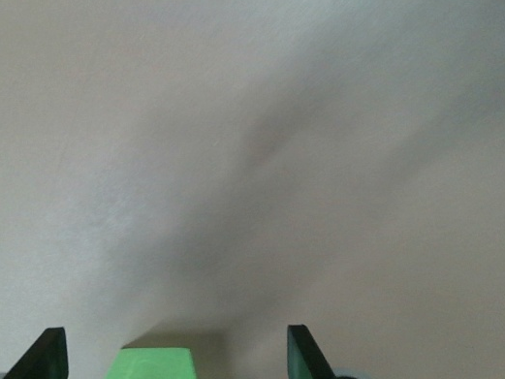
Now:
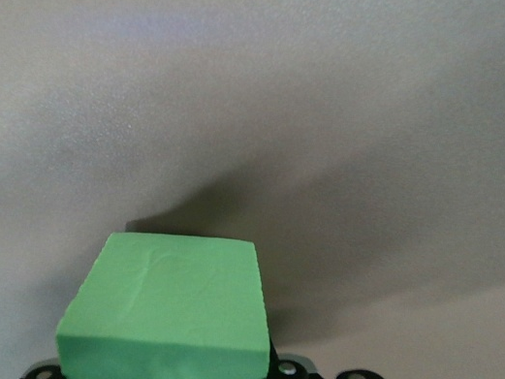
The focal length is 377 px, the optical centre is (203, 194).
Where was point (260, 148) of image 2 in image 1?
[161, 321]
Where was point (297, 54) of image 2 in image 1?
[162, 283]
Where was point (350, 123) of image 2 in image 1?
[195, 306]
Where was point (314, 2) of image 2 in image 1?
[161, 264]
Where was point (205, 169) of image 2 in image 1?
[140, 333]
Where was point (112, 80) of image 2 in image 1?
[88, 303]
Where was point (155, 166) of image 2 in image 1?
[117, 335]
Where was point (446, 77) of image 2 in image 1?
[227, 283]
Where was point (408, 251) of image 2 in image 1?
[248, 356]
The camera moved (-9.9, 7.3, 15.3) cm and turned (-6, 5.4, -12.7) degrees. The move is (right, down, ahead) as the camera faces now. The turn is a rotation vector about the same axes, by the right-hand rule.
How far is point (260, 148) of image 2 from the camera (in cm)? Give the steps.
In image 1: (161, 321)
Lens distortion: small
With the camera's turn undone = (161, 321) rotated by (6, -5.4, 12.7) degrees = (104, 265)
Shift in x = 104 - 260 = -156 px
Pixels from centre = 104 - 203 = -99 px
Depth = (focal length · move right - pixels from centre · move ahead) / shift = (377 · (-9.9) - (-99) · 15.3) / (-156) = (-3732.3 - (-1514.7)) / (-156) = -2217.6 / (-156) = 14.2 cm
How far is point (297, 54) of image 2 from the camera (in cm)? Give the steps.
In image 1: (162, 283)
Lens distortion: small
With the camera's turn undone = (162, 283) rotated by (6, -5.4, 12.7) degrees = (113, 229)
Shift in x = 113 - 297 = -184 px
Pixels from centre = 113 - 203 = -90 px
Depth = (focal length · move right - pixels from centre · move ahead) / shift = (377 · (-9.9) - (-90) · 15.3) / (-184) = (-3732.3 - (-1377)) / (-184) = -2355.3 / (-184) = 12.8 cm
